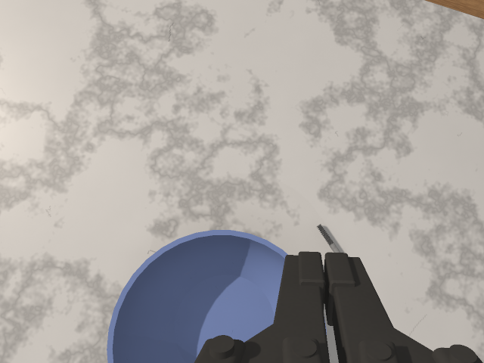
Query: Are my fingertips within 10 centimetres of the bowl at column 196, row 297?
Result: no
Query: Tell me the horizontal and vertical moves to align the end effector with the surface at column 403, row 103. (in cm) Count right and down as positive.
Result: 7.3, -3.4
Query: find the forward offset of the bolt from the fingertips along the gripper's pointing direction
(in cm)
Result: 13.0
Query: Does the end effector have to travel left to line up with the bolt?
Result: no
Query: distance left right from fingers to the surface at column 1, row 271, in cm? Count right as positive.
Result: -19.7
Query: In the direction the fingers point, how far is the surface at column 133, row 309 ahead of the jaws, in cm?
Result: 8.3
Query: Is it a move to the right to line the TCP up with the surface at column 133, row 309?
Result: no
